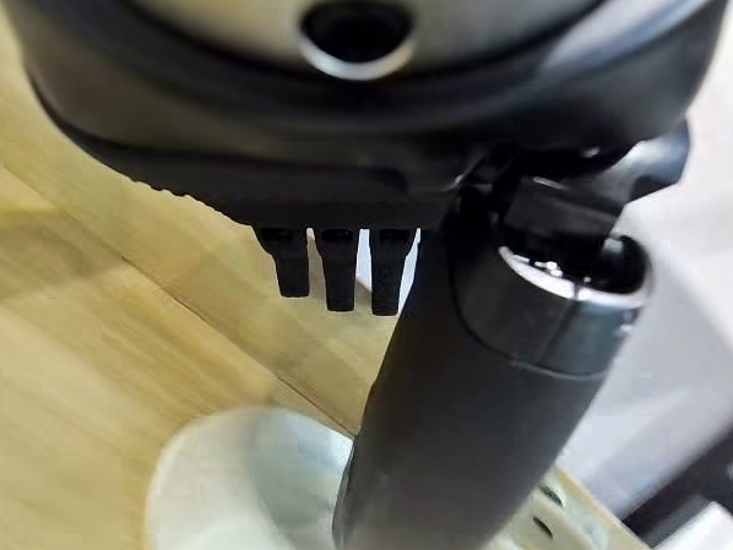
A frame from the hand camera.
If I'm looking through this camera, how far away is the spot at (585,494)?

about 24.7 centimetres

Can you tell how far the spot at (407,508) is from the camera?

about 8.5 centimetres

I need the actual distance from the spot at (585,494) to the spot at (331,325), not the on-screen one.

about 21.4 centimetres

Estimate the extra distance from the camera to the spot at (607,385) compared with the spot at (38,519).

about 20.4 centimetres

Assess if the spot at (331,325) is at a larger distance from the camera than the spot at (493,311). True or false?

true

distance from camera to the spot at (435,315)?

about 6.9 centimetres

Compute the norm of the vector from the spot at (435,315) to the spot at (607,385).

about 29.6 centimetres

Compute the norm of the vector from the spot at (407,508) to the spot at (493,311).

about 5.6 centimetres

